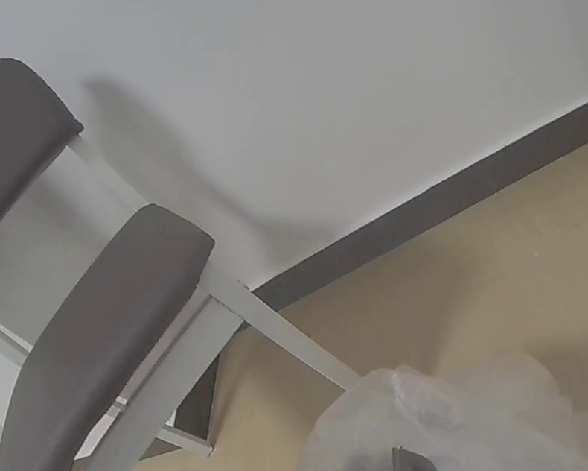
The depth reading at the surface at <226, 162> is 29 inches.
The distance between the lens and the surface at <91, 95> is 26 inches.
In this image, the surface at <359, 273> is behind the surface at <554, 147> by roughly 8 inches.
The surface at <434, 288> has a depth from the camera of 27 inches.
